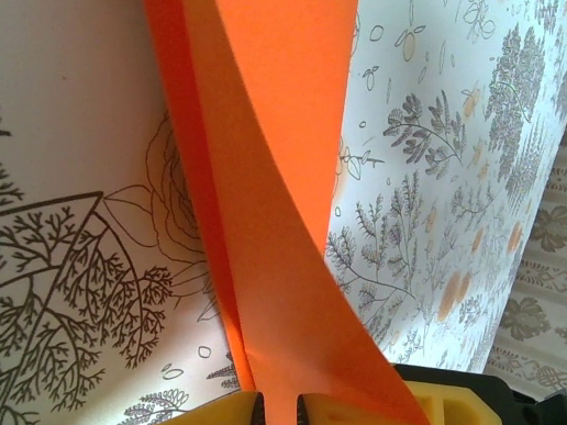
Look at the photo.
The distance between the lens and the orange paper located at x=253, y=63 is 0.093 m.
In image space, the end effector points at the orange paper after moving up.
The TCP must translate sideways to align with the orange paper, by 0.006 m left.
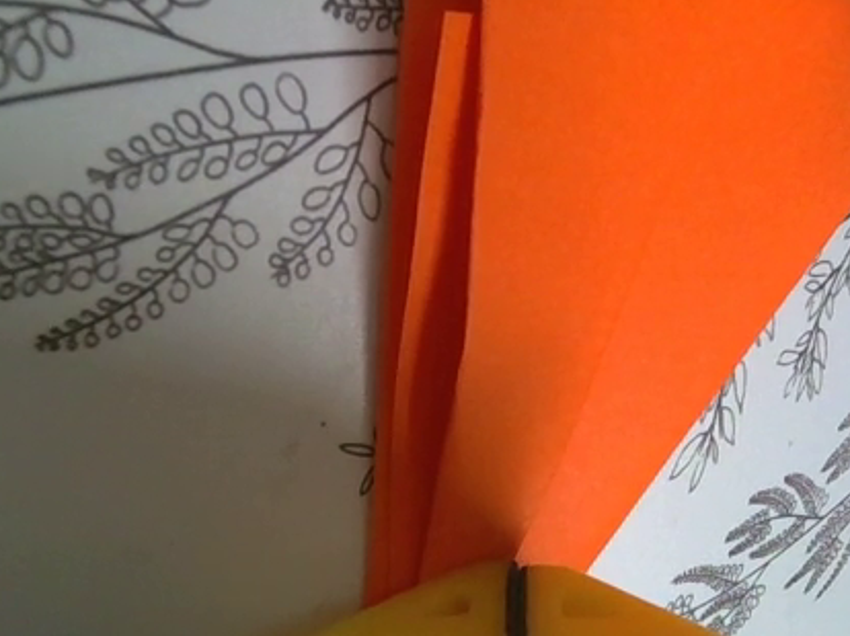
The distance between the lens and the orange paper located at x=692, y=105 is 0.092 m.
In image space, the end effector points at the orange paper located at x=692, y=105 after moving up.
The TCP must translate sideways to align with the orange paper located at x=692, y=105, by 0.021 m right.
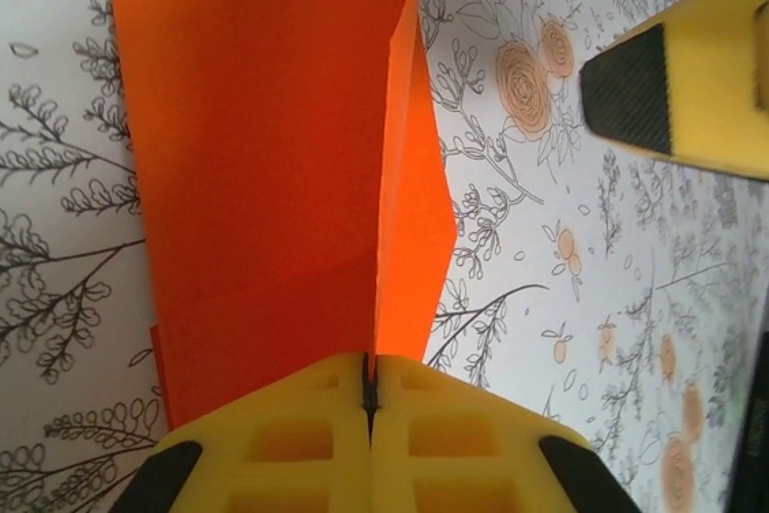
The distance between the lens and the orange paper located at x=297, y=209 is 0.117 m.
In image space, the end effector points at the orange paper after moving up.
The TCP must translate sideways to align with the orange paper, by 0.015 m left.
